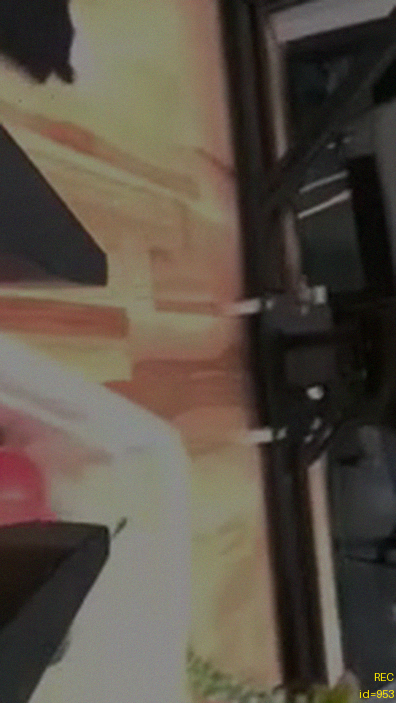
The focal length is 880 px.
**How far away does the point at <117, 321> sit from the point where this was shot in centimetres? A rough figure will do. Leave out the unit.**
52

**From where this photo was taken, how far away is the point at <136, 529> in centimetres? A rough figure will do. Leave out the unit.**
38

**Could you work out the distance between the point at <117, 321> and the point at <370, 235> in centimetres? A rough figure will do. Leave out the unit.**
67

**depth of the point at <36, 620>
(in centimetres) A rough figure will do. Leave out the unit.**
8

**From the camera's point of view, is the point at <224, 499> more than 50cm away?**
Yes.

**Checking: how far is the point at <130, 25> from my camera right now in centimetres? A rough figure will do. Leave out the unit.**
58

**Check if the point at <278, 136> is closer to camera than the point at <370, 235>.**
Yes.

